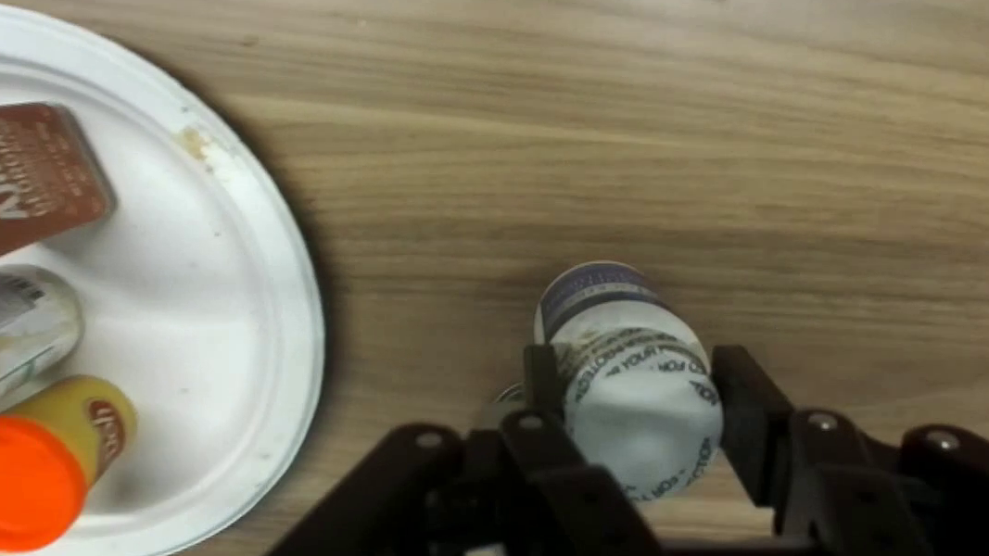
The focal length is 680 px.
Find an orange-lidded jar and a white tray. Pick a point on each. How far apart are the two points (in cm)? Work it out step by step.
Orange-lidded jar: pixel (10, 471), depth: about 22.9 cm
White tray: pixel (187, 271), depth: about 26.1 cm
Offset in the image plane: about 8.1 cm
Depth offset = 26.1 - 22.9 = 3.2 cm
Straight-line distance = sqrt(offset in the image plane^2 + depth offset^2) = sqrt(8.1^2 + 3.2^2) = 8.7 cm
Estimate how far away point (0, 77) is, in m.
0.230
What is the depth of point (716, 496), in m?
0.302
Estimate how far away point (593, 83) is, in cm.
24.4
